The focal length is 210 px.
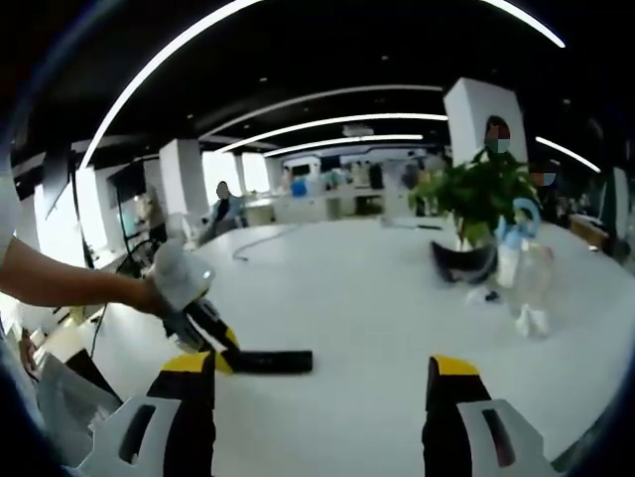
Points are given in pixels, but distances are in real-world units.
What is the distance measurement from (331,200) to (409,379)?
3012mm

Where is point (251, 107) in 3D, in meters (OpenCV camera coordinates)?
(-1.252, -2.700, 2.973)

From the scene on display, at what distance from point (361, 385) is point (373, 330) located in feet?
0.368

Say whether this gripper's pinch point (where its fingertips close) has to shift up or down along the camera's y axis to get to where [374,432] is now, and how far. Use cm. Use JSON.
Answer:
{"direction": "down", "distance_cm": 13.7}

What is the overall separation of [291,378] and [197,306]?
16.8 cm

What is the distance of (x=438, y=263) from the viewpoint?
1.335 ft

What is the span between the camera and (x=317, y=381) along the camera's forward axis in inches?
9.77

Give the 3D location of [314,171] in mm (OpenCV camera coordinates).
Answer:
(-149, -1998, 4665)

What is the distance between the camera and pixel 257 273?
2.013 ft

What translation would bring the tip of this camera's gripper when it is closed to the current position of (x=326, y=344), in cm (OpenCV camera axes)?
(-0.1, 8.5, 18.8)

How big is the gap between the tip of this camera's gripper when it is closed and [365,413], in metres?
0.148

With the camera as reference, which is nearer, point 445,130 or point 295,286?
point 295,286

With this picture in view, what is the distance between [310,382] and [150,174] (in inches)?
207.66

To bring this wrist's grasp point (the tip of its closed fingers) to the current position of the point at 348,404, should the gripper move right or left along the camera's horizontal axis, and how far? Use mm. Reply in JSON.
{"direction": "right", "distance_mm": 23}

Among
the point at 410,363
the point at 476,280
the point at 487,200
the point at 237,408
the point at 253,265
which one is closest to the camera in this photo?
the point at 237,408

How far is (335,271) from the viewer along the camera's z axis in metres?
0.561

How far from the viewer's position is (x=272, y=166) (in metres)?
4.944

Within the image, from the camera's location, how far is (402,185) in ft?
9.952

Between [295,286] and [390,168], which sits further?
[390,168]

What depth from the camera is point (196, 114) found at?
2.607 meters

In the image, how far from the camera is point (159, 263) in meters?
0.184

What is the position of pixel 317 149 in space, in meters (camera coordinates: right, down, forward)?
(-0.060, -2.686, 4.805)

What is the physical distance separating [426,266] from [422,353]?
307 mm

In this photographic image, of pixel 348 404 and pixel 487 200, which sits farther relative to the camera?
pixel 487 200

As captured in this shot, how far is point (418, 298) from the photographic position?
39.0 centimetres

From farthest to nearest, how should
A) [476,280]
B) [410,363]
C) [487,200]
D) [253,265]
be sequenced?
1. [253,265]
2. [476,280]
3. [487,200]
4. [410,363]

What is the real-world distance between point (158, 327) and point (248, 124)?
472.7 cm
